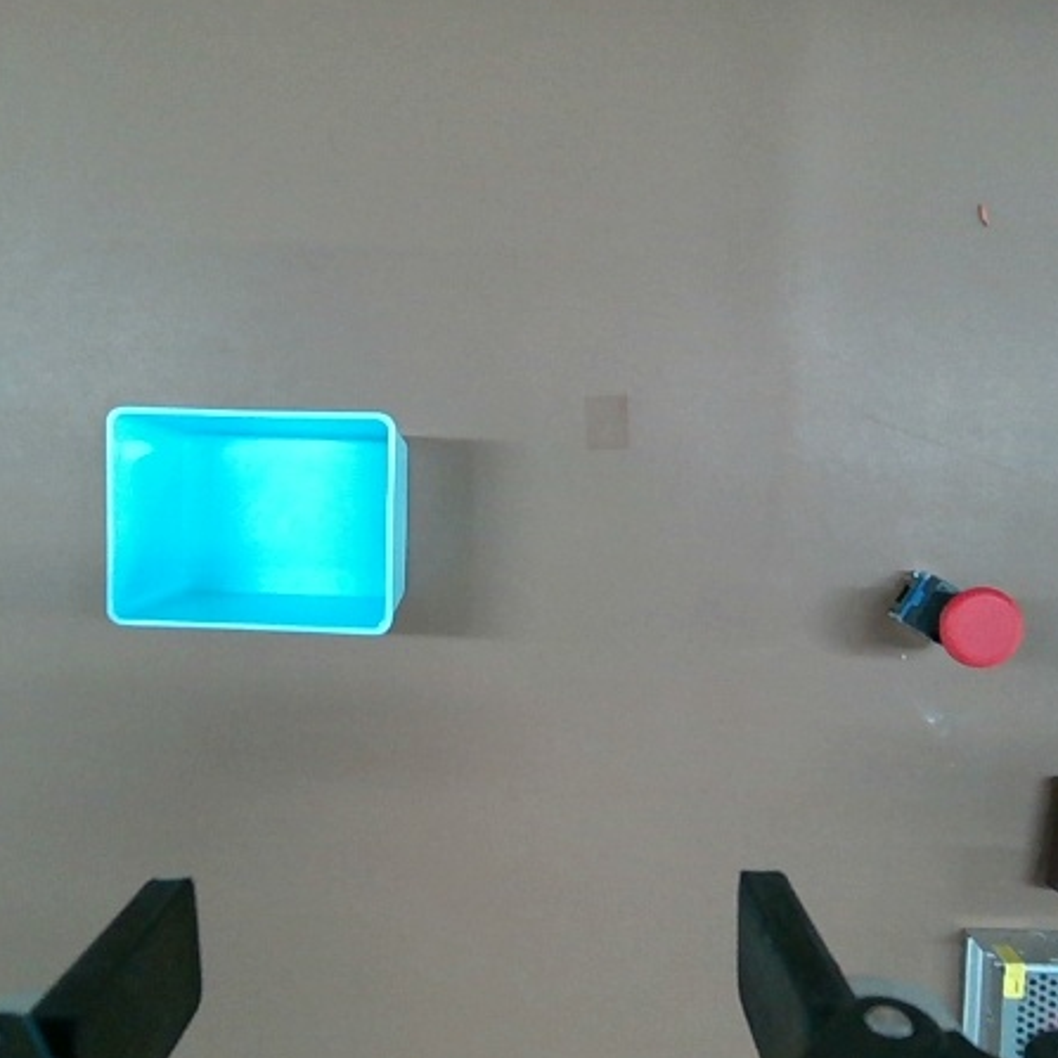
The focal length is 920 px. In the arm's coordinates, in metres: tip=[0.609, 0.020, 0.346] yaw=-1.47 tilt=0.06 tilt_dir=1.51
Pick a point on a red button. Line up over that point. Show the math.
Red button: pixel (983, 621)
Going straight down, the gripper lands at: (549, 610)
Error right in the image ≈ 0.210 m
Error up in the image ≈ 0.002 m
Image right, in the arm's axes = (cos(yaw), sin(yaw)) = (cos(-1.47), sin(-1.47)) = (0.101, -0.995)
Image up, in the arm's axes = (-sin(yaw), cos(yaw)) = (0.995, 0.101)
Move = error right * image right + error up * image up = 0.210 * (0.101, -0.995) + 0.002 * (0.995, 0.101) = (0.023, -0.209) m
Target = tip + move = (0.609, 0.020) + (0.023, -0.209) = (0.632, -0.189) m
Distance to move = sqrt(0.023^2 + (-0.209)^2) = 0.210 m
Lined up already (within 0.02 m)? 0.210 >= 0.02, so no
